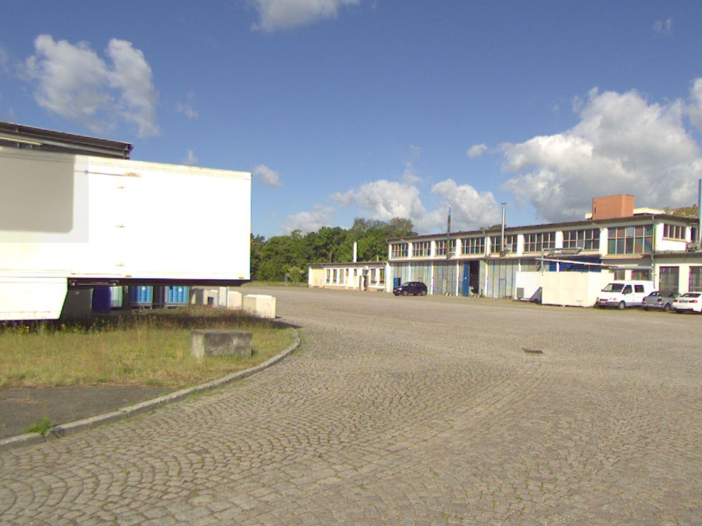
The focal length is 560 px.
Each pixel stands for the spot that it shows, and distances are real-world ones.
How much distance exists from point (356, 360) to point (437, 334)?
5.92m

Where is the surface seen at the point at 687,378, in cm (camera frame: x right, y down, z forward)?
(557, 183, 905)

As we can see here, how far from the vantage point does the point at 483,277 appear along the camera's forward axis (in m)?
63.0

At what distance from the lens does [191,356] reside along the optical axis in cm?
928

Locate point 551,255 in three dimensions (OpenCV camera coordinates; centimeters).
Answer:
(1686, -58, 4687)

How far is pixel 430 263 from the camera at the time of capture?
7166cm

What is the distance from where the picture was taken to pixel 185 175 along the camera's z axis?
1286cm

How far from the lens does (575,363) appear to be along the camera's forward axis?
36.8ft

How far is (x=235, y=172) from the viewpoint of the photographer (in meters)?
13.4

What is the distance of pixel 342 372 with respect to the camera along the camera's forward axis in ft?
30.6

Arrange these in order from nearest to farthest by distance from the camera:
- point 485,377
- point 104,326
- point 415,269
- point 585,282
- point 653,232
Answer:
1. point 485,377
2. point 104,326
3. point 585,282
4. point 653,232
5. point 415,269

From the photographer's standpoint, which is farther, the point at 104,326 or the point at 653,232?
the point at 653,232

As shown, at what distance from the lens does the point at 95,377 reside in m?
7.51

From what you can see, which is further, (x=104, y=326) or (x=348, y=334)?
(x=348, y=334)

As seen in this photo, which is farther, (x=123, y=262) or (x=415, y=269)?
(x=415, y=269)

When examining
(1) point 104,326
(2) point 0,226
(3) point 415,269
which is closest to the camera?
(2) point 0,226

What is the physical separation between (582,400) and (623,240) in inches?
1811

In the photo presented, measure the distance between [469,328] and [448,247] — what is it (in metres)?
50.0

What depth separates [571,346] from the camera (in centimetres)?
1416

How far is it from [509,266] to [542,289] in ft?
45.2

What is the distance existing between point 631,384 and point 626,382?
18cm

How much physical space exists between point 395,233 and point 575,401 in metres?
71.2

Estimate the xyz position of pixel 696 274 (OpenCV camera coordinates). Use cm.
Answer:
(2640, 89, 4220)
